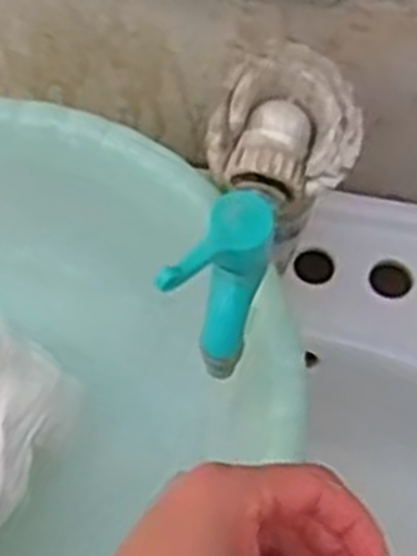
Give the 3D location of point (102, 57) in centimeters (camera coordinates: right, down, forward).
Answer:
(-6.5, -13.3, 63.0)

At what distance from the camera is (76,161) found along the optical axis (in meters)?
0.612

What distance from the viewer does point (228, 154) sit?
529 mm

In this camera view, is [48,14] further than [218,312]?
Yes

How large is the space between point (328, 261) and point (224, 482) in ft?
1.143

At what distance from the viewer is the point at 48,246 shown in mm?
645

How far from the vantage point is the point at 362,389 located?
0.690 m

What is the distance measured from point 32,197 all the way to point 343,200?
0.218 meters

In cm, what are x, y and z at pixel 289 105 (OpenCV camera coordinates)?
(4.0, -8.7, 53.2)

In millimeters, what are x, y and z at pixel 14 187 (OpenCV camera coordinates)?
(-117, -55, 623)

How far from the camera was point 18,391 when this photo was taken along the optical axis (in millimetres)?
583

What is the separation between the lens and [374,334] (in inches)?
27.37

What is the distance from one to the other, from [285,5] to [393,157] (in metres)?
0.160

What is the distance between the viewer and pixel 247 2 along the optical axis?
21.80 inches

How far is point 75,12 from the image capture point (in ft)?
1.952

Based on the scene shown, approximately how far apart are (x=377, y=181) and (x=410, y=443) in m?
0.171

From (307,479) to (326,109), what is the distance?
0.211m

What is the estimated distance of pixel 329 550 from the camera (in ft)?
1.319

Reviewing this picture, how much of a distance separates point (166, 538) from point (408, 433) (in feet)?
1.142
